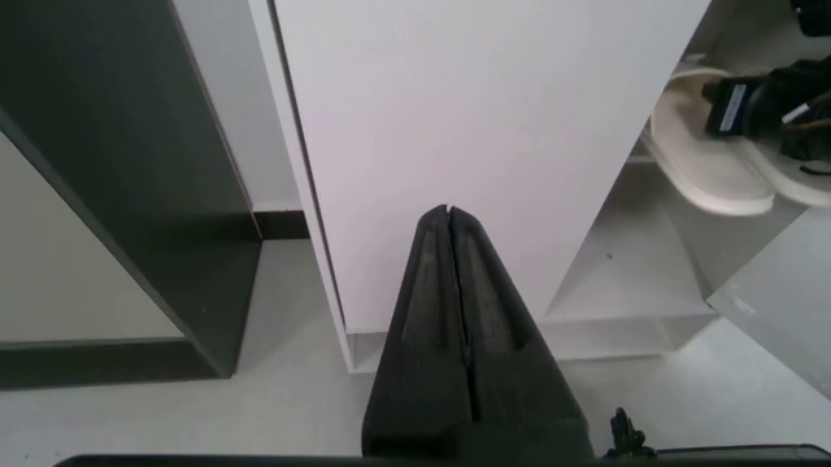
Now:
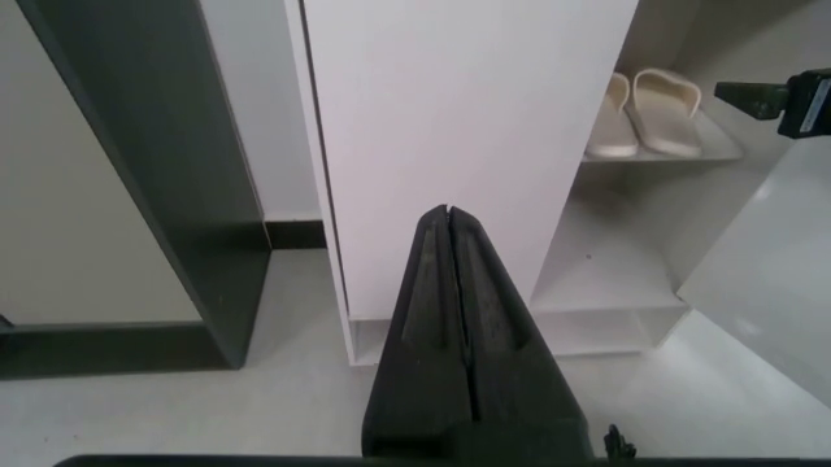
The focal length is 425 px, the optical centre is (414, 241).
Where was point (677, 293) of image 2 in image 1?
[707, 301]
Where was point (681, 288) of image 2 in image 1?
[712, 295]
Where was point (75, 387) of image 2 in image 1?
[55, 396]
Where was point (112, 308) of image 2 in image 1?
[81, 325]
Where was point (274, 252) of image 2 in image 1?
[266, 243]
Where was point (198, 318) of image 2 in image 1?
[178, 333]
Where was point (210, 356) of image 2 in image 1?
[195, 365]
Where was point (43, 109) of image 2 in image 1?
out of view
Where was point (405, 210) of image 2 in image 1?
[407, 227]
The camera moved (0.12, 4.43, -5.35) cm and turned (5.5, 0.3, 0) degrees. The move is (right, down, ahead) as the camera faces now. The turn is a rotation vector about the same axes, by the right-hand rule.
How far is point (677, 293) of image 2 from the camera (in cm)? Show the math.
Match in image 1: (707, 301)
Lens distortion: small
Without the rotation = (707, 301) rotated by (-5.5, -0.3, 0) degrees = (709, 343)
Disparity in y = 343 - 293 = 50 px
Pixels from centre = 343 - 241 = 102 px
Depth = (focal length * move down - pixels from centre * move ahead) / disparity = (425 * 4.43 - 102 * (-5.35)) / 50 = (1882.75 - (-545.7)) / 50 = 2428.45 / 50 = 48.6 cm
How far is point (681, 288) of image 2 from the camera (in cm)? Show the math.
Match in image 1: (712, 295)
Lens distortion: small
Without the rotation = (712, 295) rotated by (-5.5, -0.3, 0) degrees = (714, 337)
Disparity in y = 337 - 288 = 49 px
Pixels from centre = 337 - 241 = 96 px
Depth = (focal length * move down - pixels from centre * move ahead) / disparity = (425 * 4.43 - 96 * (-5.35)) / 49 = (1882.75 - (-513.6)) / 49 = 2396.35 / 49 = 48.9 cm
